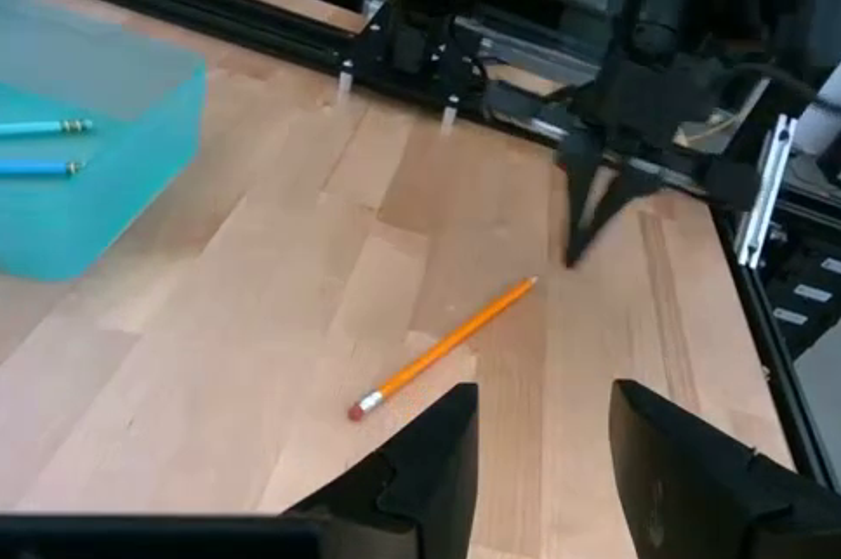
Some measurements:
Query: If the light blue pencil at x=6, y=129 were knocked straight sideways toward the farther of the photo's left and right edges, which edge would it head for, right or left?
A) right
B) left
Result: A) right
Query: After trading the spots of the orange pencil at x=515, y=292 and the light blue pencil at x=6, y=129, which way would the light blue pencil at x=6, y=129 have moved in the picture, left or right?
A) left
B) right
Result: B) right
